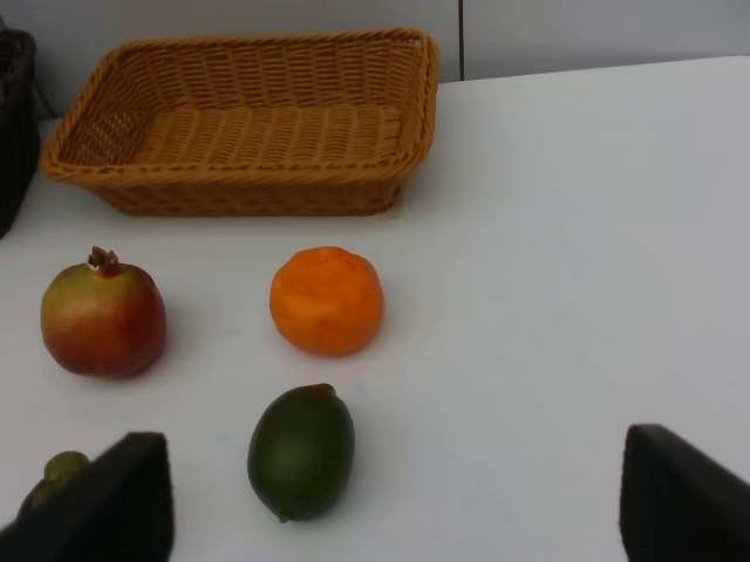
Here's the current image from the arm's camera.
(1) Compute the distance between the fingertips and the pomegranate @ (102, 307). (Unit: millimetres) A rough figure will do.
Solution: 347
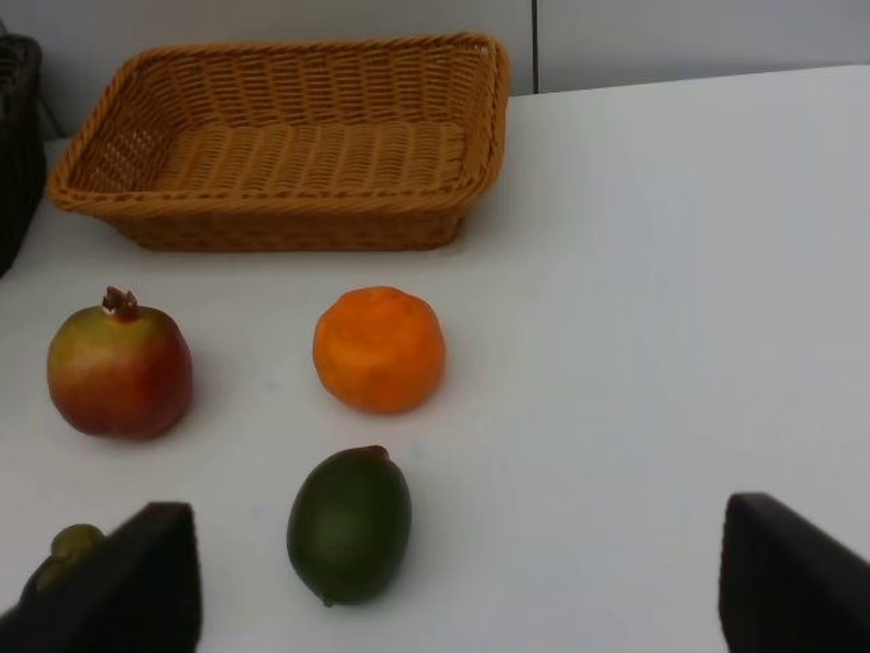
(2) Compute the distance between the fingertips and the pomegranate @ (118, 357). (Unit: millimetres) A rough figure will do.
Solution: 347
